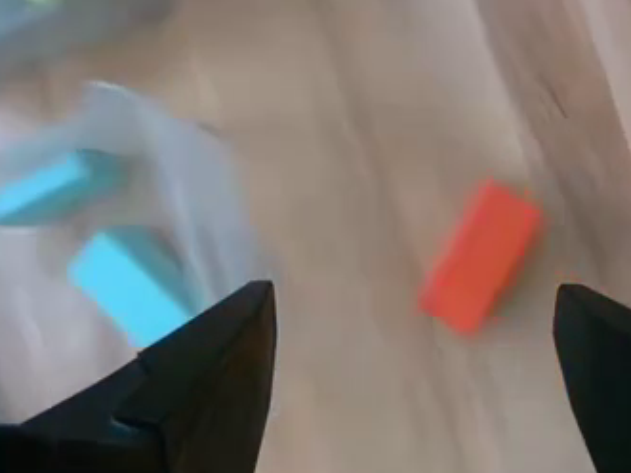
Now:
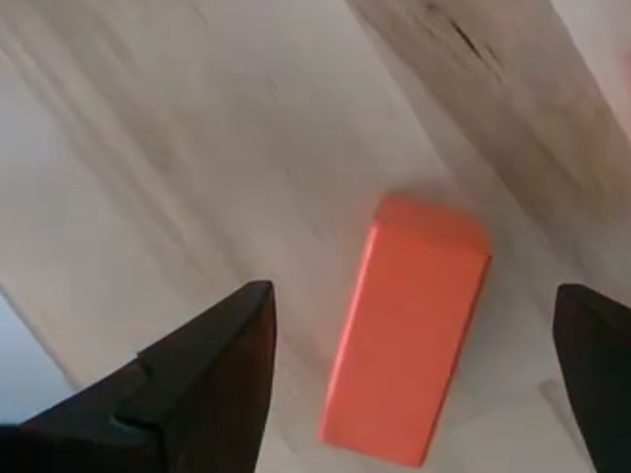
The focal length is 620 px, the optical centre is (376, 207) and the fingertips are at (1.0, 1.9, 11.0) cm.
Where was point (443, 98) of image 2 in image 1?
[536, 132]
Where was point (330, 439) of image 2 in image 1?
[425, 310]
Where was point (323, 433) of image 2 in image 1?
[420, 306]
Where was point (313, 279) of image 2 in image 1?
[432, 221]
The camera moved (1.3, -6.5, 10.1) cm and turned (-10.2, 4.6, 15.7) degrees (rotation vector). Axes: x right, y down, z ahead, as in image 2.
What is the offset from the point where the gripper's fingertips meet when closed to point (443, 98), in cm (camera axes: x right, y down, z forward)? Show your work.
In image 1: (536, 132)
Lens distortion: small
With the camera's turn undone = (536, 132) rotated by (10.2, -4.6, -15.7) degrees = (448, -16)
Disparity in y = -16 − 98 = -114 px
Pixels from centre = -16 − 207 = -223 px
Depth = (focal length × move down − pixels from centre × move ahead) / disparity = (620 × (-6.5) − (-223) × 10.1) / (-114) = (-4030 − (-2252.3)) / (-114) = -1777.7 / (-114) = 15.6 cm
Right of the camera = (x − centre x) × depth / focal length = (443 − 376) × 15.6 / 620 = 1.7 cm
Down from the camera = (y − centre y) × depth / focal length = (98 − 207) × 15.6 / 620 = -2.7 cm
Offset = (right, down, depth) − fingertips = (1.7, -2.7, 15.6) − (1.0, 1.9, 11.0) = (0.7, -4.6, 4.6) cm
Between the fingers? no
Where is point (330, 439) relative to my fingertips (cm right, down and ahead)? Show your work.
In image 1: (425, 310)
Lens distortion: small
With the camera's turn undone = (425, 310) rotated by (10.2, -4.6, -15.7) degrees = (386, 190)
Disparity in y = 190 − 439 = -249 px
Pixels from centre = 190 − 207 = -17 px
Depth = (focal length × move down − pixels from centre × move ahead) / disparity = (620 × (-6.5) − (-17) × 10.1) / (-249) = (-4030 − (-171.7)) / (-249) = -3858.3 / (-249) = 15.5 cm
Right of the camera = (x − centre x) × depth / focal length = (330 − 376) × 15.5 / 620 = -1.1 cm
Down from the camera = (y − centre y) × depth / focal length = (439 − 207) × 15.5 / 620 = 5.8 cm
Offset = (right, down, depth) − fingertips = (-1.1, 5.8, 15.5) − (1.0, 1.9, 11.0) = (-2.1, 3.9, 4.5) cm
Between the fingers? no
